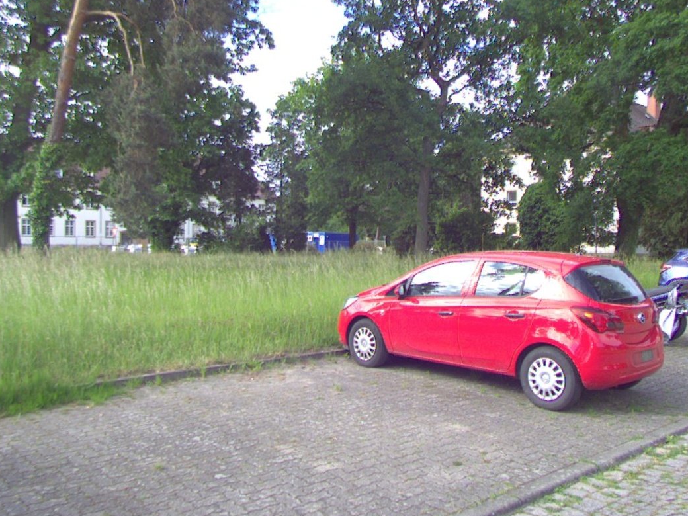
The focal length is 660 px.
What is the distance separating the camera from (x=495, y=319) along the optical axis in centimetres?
686

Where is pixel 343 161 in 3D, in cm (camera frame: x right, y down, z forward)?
(-6, -453, 3171)

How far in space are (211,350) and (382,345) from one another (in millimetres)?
2080

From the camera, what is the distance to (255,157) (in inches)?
2196

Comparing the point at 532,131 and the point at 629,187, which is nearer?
the point at 532,131

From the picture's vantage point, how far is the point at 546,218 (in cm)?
5546

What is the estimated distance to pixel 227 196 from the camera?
52.5 meters

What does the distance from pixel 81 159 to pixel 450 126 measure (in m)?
18.2

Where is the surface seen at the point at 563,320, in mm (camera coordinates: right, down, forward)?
(2103, 572, 6354)

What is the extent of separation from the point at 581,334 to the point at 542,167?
2836 centimetres

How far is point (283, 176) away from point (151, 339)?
1849 inches

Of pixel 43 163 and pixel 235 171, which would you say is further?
pixel 235 171

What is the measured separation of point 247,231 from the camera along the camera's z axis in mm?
51333

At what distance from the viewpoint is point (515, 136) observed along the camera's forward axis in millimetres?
28399

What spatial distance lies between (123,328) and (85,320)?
49cm

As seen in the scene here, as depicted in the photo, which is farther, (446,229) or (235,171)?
(235,171)

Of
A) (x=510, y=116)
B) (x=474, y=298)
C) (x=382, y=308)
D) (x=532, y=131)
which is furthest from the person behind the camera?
(x=510, y=116)

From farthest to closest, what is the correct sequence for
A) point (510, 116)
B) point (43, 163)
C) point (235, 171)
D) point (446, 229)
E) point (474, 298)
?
point (235, 171) > point (446, 229) > point (510, 116) > point (43, 163) > point (474, 298)

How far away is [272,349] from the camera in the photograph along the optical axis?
8354 millimetres

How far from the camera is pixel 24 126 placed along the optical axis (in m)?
27.9

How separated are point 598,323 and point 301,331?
4074 mm

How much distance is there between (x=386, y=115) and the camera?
26.2 m

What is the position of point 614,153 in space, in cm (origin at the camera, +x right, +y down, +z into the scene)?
(1372, -510, 3359)
